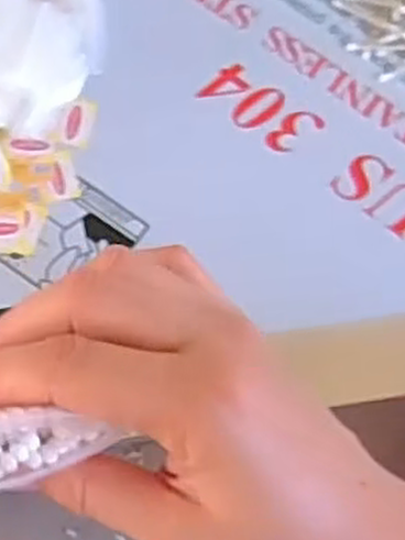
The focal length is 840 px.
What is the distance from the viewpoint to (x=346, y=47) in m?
0.730

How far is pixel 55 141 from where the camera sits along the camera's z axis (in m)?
0.661

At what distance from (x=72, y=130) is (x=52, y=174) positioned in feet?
0.123

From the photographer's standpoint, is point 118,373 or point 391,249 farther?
point 391,249

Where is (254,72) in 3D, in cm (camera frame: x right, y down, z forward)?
(3.9, -15.4, 71.2)

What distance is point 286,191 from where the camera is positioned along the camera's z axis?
2.290ft

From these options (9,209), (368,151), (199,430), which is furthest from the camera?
(368,151)

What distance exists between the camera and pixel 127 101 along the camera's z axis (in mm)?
681

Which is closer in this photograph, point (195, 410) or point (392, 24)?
point (195, 410)

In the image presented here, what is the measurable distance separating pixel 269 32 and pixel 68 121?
183 millimetres

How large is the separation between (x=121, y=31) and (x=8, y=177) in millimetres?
150

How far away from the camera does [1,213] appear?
632 millimetres

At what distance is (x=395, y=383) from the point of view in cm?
70.0

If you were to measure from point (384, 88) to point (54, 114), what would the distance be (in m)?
0.268

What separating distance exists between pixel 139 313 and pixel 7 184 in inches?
17.06

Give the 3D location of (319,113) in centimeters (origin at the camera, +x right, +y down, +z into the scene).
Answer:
(9.0, -12.0, 70.7)

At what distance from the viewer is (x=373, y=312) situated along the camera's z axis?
27.67 inches

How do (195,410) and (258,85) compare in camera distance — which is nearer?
(195,410)

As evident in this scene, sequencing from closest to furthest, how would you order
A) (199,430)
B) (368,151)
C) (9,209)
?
(199,430) < (9,209) < (368,151)

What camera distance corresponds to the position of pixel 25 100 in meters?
0.652

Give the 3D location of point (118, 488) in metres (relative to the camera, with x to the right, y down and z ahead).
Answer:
(-0.024, 0.063, 0.235)

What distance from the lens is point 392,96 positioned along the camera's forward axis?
73.0 centimetres

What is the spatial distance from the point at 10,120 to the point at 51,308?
439 millimetres
